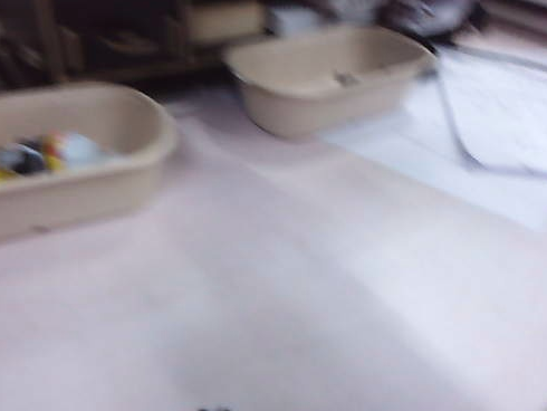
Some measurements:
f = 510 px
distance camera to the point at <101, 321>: 25.9 cm.
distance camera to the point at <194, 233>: 32.0 cm.
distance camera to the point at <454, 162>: 41.3 cm.
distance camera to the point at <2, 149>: 32.8 cm.
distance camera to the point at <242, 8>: 46.9 cm.
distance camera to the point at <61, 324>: 25.6 cm.
